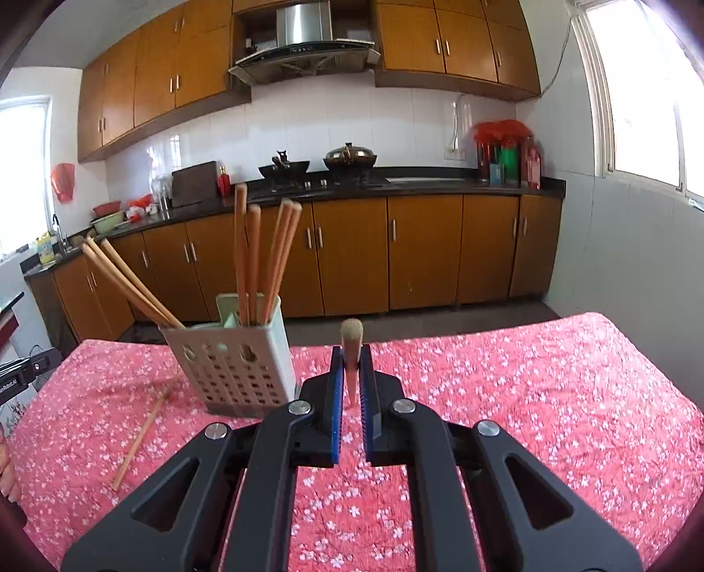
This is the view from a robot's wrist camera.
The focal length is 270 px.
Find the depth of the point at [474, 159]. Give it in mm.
1721
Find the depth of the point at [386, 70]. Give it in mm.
1178
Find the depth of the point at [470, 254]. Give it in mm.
1435
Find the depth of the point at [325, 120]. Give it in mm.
1608
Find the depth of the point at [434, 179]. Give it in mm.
1775
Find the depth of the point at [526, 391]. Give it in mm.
292
